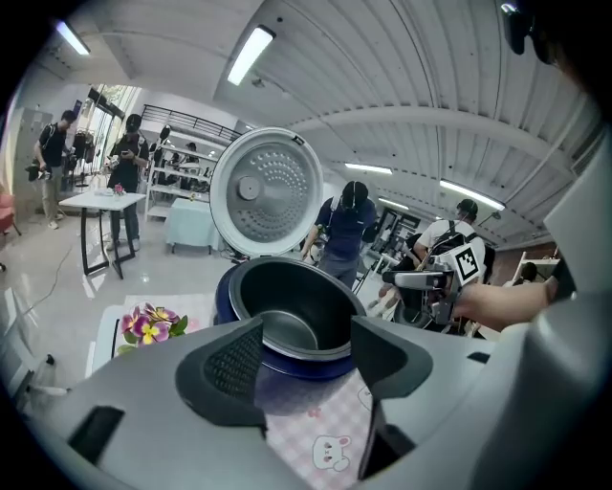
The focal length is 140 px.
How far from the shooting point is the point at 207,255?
1878mm

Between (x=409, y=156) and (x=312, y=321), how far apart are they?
3.488m

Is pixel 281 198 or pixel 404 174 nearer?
pixel 281 198

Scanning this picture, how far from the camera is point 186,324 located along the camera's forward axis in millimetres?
195

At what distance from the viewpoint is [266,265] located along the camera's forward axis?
0.292 meters

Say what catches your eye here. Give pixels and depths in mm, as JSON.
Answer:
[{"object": "pot", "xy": [287, 316], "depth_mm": 339}]

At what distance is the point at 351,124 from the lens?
6.931ft

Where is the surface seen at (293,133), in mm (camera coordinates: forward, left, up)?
(235, 22, 223)

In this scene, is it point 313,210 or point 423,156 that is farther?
point 423,156

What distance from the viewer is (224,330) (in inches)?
2.49

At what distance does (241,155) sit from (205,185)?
331.1 cm

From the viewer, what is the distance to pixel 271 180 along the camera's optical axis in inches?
10.49

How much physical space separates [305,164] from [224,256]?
216.0 cm

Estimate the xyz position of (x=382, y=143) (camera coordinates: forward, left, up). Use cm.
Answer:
(228.5, -152.6, 209.7)

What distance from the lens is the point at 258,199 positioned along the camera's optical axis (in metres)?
0.266

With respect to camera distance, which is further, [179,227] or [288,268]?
[179,227]

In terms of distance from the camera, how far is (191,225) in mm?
1577

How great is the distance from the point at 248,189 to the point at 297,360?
0.260 meters
